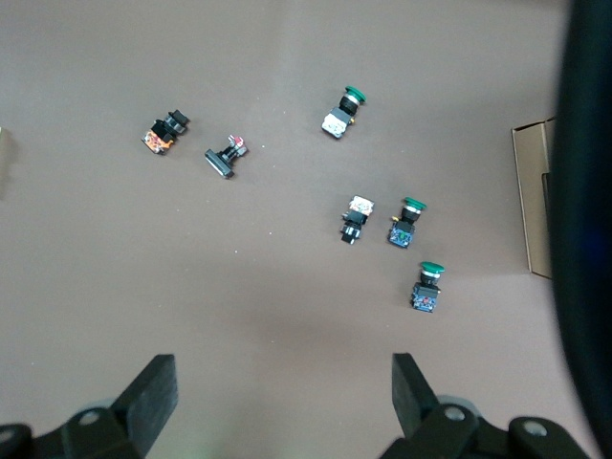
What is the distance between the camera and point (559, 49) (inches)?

23.4

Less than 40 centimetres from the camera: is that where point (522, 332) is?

no

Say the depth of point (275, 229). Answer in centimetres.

63.2

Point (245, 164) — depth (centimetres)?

62.5

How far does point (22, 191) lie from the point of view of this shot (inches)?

25.3

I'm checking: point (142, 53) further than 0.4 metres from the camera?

yes

